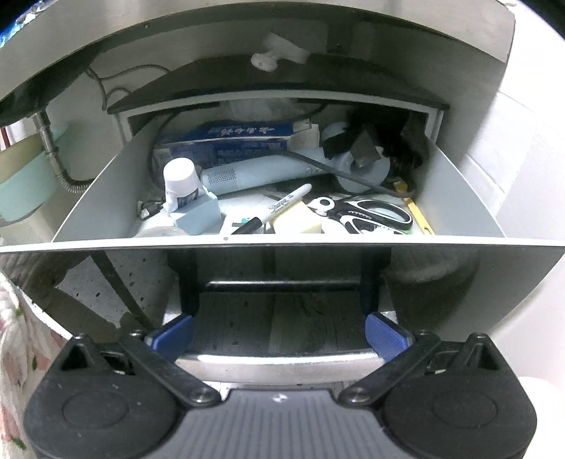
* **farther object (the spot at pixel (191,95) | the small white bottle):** the spot at pixel (191,95)
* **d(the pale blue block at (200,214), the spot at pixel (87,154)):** 791mm
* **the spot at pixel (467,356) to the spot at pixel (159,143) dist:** 420mm
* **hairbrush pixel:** hairbrush not visible
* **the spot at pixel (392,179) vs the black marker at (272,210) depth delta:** 53mm
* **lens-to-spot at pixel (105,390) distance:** 50mm
